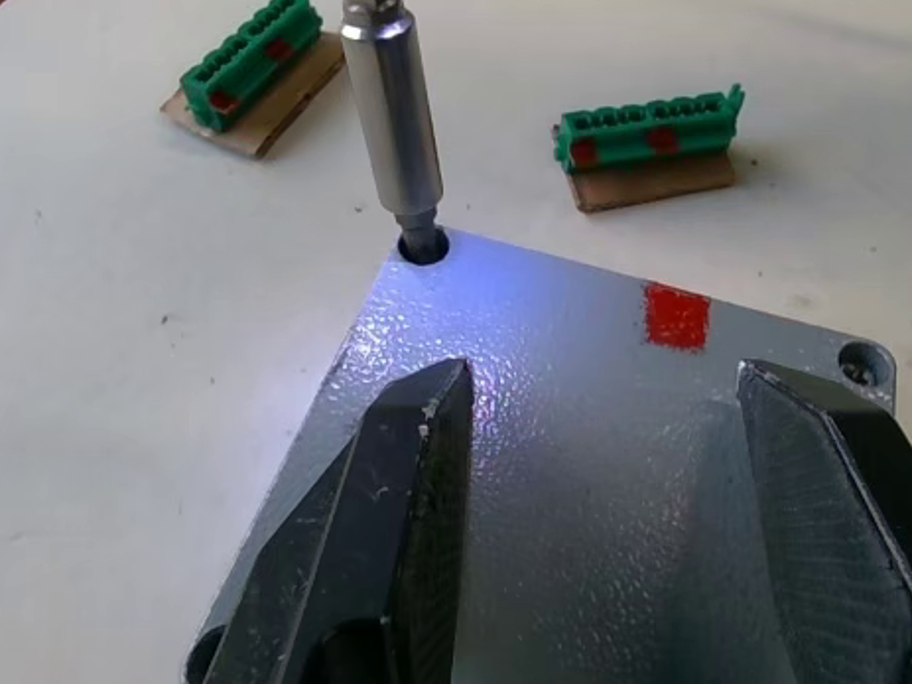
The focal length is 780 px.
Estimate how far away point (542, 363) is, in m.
0.105
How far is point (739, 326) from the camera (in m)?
0.113
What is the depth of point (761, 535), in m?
0.094
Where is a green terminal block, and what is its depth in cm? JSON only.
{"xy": [221, 87], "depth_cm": 18.9}
